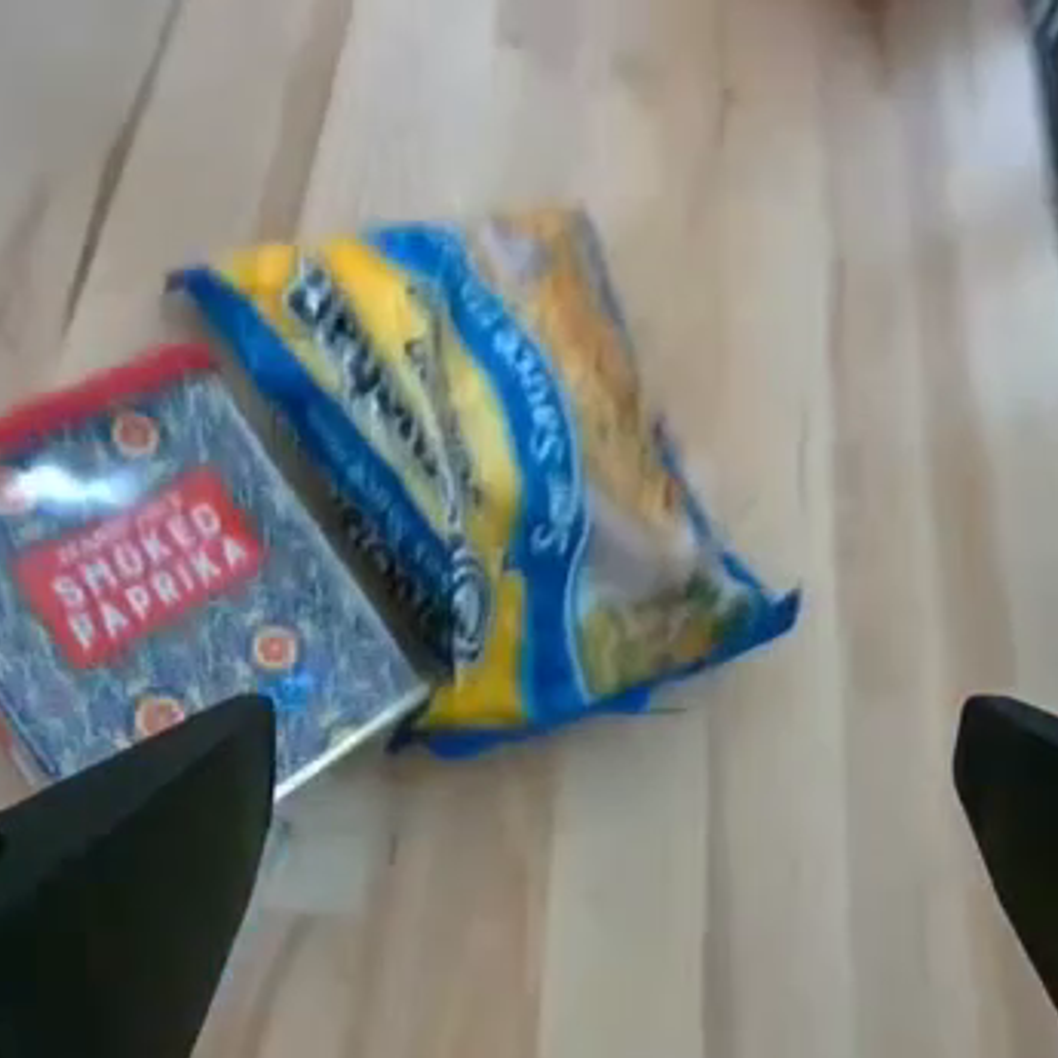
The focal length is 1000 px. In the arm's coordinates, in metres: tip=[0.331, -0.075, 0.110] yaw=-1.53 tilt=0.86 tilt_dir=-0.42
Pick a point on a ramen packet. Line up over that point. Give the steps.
Ramen packet: at (525, 464)
Spot straight below the gripper: (325, 852)
Gap right in the image: about 0.029 m
Gap up in the image: about 0.083 m
Image right, in the arm's axes = (cos(yaw), sin(yaw)) = (cos(-1.53), sin(-1.53)) = (0.041, -0.999)
Image up, in the arm's axes = (-sin(yaw), cos(yaw)) = (0.999, 0.041)
Move = gap right * image right + gap up * image up = 0.029 * (0.041, -0.999) + 0.083 * (0.999, 0.041) = (0.084, -0.026) m
Goal = tip + move = (0.331, -0.075) + (0.084, -0.026) = (0.415, -0.101) m
Distance to move = sqrt(0.084^2 + (-0.026)^2) = 0.088 m
Lined up already (within 0.02 m)? 0.088 >= 0.02, so no
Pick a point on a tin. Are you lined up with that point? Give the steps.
Tin: at (124, 590)
Spot straight below the gripper: (325, 852)
Gap right in the image: about -0.051 m
Gap up in the image: about 0.036 m
Image right, in the arm's axes = (cos(yaw), sin(yaw)) = (cos(-1.53), sin(-1.53)) = (0.041, -0.999)
Image up, in the arm's axes = (-sin(yaw), cos(yaw)) = (0.999, 0.041)
Move = gap right * image right + gap up * image up = -0.051 * (0.041, -0.999) + 0.036 * (0.999, 0.041) = (0.034, 0.052) m
Goal = tip + move = (0.331, -0.075) + (0.034, 0.052) = (0.365, -0.023) m
Distance to move = sqrt(0.034^2 + 0.052^2) = 0.062 m
Lined up (within 0.02 m)? 0.062 >= 0.02, so no
